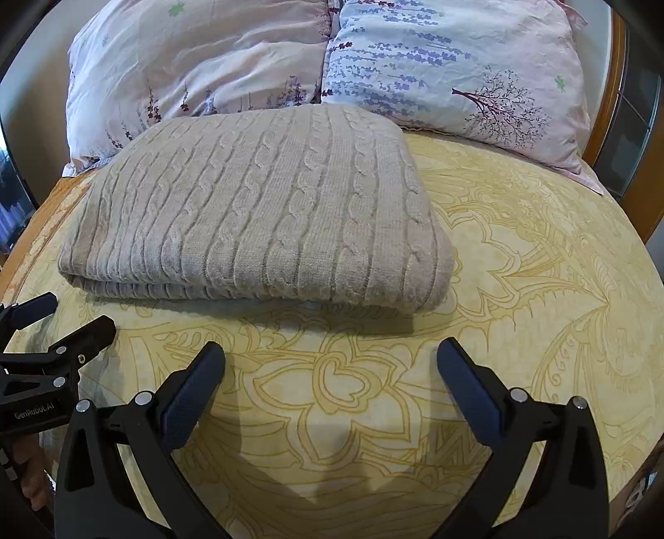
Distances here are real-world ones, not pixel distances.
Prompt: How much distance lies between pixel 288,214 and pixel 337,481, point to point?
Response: Around 11.3 centimetres.

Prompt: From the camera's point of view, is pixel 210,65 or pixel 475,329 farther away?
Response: Pixel 210,65.

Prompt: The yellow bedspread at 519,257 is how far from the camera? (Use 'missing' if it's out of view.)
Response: Around 14.1 centimetres.

